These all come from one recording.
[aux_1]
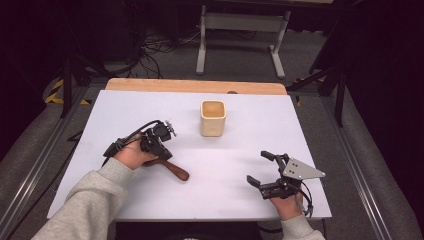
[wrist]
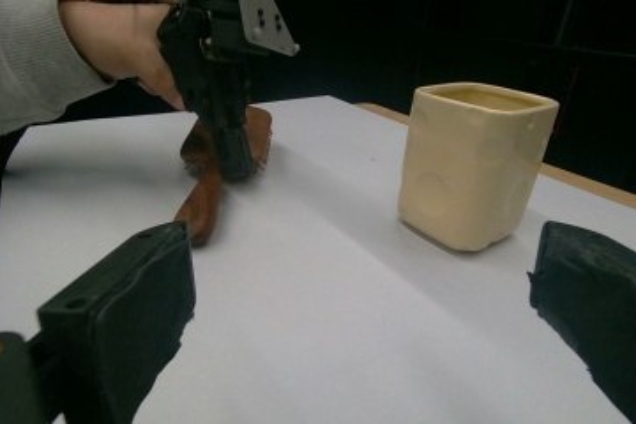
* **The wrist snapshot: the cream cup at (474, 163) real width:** 3.8 inches
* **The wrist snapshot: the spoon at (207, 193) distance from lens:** 11.9 inches
